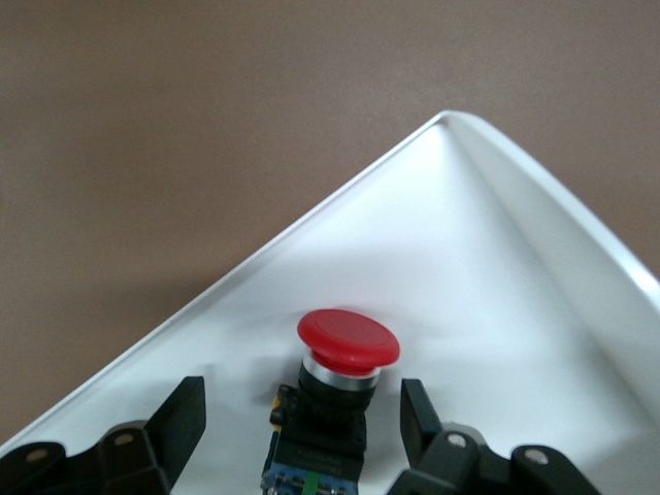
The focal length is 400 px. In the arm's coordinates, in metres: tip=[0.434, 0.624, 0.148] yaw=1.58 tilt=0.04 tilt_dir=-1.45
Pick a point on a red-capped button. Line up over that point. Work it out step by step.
Red-capped button: at (352, 344)
Where the gripper would land: (306, 394)
Error right in the image ≈ 0.018 m
Error up in the image ≈ 0.029 m
Image right, in the arm's axes = (cos(yaw), sin(yaw)) = (cos(1.58), sin(1.58)) = (-0.009, 1.000)
Image up, in the arm's axes = (-sin(yaw), cos(yaw)) = (-1.000, -0.009)
Move = error right × image right + error up × image up = 0.018 × (-0.009, 1.000) + 0.029 × (-1.000, -0.009) = (-0.029, 0.018) m
Goal = tip + move = (0.434, 0.624) + (-0.029, 0.018) = (0.405, 0.642) m
Distance to move = √((-0.029)² + 0.018²) = 0.034 m
Lined up before moving (within 0.02 m)? 0.034 ≥ 0.02, so no
